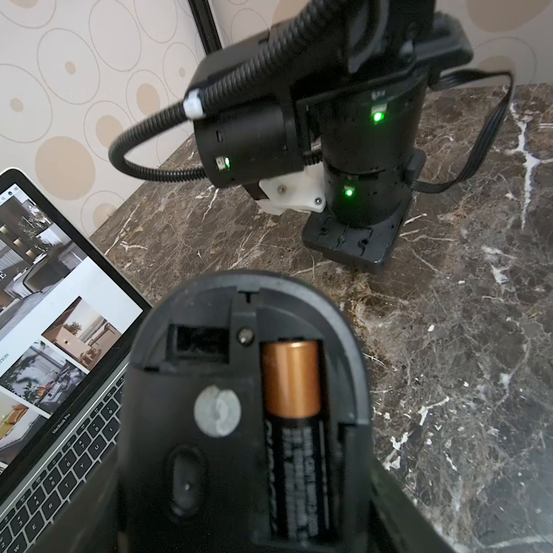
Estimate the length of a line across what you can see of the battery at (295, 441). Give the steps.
Real span ~ 1.3 cm
Endpoints: (265, 443), (324, 440)
Span in pixels = sqrt((324 - 265)**2 + (443 - 440)**2) = 59 px
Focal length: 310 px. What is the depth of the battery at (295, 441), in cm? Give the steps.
Depth = focal length * real span / span in pixels = 310 * 1.3 / 59 = 6.8 cm
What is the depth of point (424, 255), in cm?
32.1
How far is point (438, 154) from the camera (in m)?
0.400
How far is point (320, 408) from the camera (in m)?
0.069
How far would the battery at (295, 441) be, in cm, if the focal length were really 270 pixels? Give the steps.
Depth = focal length * real span / span in pixels = 270 * 1.3 / 59 = 5.9 cm
